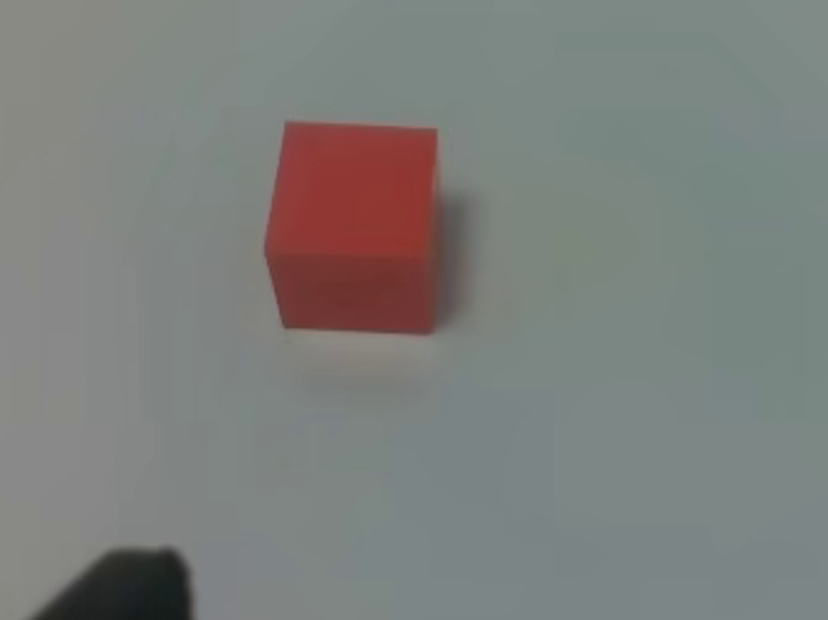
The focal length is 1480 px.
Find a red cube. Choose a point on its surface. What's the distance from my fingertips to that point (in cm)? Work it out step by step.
Where the fingertips would meet: pixel (606, 616), depth: about 12.0 cm
Red cube: pixel (352, 255), depth: about 37.3 cm
Ahead = object depth - fingertip depth = 37.3 - 12.0 = 25.3 cm
Right of the fingertips: about -5.4 cm
Down from the fingertips: about -2.5 cm
Straight-line distance = sqrt(ahead^2 + right^2 + down^2) = sqrt(25.3^2 + (-5.4)^2 + (-2.5)^2) = 26.0 cm
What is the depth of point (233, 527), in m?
0.367
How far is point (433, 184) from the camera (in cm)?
38.8
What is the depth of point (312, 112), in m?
0.443
